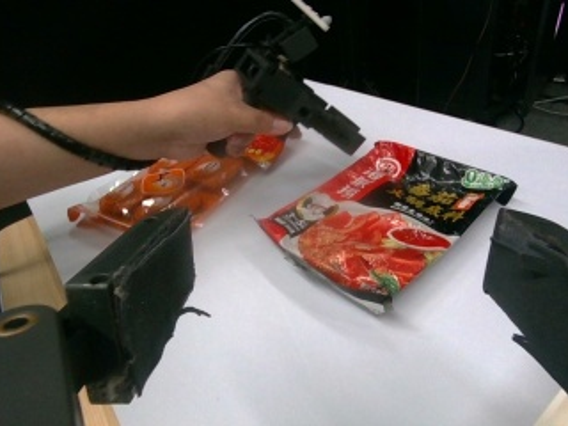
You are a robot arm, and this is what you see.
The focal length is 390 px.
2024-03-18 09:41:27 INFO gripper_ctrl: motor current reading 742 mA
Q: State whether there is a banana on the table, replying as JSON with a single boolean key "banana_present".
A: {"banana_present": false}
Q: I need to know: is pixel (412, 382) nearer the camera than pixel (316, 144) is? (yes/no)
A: yes
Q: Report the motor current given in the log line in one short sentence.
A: The motor current reading is 742 mA.
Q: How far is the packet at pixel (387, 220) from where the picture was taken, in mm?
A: 331
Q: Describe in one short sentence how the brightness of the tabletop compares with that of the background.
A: The tabletop is brightly lit, while the background is very dark.
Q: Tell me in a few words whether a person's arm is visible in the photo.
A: Yes, an arm is visible.
